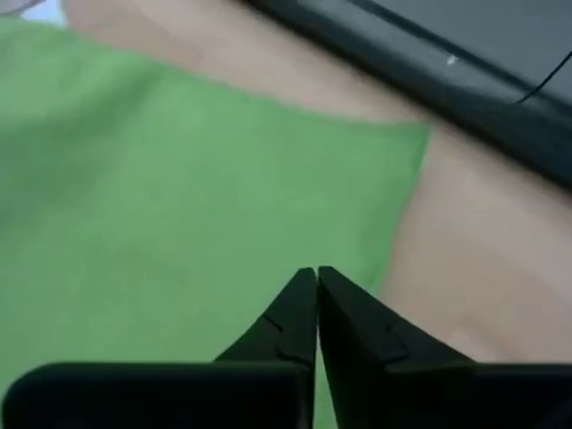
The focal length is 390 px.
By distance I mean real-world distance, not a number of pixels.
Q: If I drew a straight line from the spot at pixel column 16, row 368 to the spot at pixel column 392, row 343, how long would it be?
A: Close to 22.8cm.
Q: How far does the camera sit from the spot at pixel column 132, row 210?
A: Looks like 25.0cm.
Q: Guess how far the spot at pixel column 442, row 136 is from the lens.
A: It's about 28.2cm away.
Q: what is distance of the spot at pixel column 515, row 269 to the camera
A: About 24.0cm from the camera.
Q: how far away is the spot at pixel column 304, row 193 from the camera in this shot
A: 25.9cm or so.
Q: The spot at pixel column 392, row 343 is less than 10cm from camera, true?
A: yes
